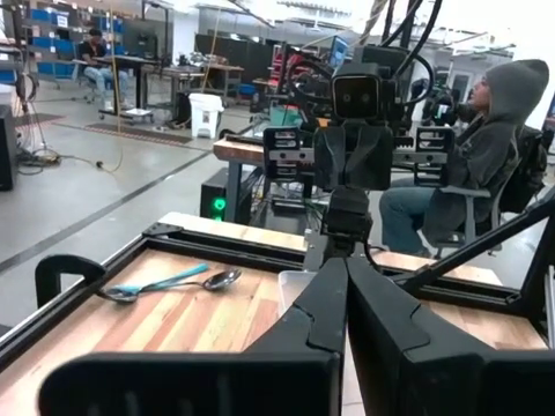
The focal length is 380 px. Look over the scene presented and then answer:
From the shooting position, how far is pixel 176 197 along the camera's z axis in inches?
138.36

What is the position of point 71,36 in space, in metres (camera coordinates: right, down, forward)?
(-2.698, -2.259, 5.174)

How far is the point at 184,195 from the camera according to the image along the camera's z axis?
3570 millimetres

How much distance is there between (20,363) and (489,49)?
544.2 centimetres

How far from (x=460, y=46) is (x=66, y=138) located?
510.8cm

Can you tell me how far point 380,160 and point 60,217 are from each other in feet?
9.93

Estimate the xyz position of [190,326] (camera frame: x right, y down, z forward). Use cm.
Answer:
(-12.4, 17.0, 54.8)

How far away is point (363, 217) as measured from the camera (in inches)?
24.90

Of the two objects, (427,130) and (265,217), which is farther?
(265,217)

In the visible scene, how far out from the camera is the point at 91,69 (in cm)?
528.6

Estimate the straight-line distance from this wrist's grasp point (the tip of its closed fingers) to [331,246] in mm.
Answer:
561

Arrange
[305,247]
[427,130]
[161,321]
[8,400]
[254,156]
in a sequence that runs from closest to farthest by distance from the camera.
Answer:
[427,130]
[8,400]
[161,321]
[305,247]
[254,156]

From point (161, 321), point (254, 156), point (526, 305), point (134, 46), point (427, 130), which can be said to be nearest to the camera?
point (427, 130)

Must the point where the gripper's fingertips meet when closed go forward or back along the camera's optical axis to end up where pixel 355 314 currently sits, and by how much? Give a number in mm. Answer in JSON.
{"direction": "back", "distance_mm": 22}

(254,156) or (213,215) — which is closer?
(254,156)

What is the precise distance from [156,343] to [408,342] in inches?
20.10

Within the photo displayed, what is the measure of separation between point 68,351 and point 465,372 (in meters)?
0.55

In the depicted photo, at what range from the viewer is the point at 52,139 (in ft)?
15.60

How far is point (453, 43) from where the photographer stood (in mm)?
4534

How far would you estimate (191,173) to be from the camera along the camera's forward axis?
4.19 metres

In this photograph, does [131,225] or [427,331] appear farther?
[131,225]

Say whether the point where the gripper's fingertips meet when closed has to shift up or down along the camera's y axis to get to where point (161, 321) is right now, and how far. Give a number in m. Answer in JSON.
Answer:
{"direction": "down", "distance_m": 0.144}

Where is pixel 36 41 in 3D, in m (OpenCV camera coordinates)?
(-3.088, -2.152, 5.107)

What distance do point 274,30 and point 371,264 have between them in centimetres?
481.6

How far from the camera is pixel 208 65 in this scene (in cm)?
513.1

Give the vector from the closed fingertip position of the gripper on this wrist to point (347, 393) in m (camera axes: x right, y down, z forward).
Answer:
(0.067, 0.210, 0.347)

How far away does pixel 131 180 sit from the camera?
12.371 feet
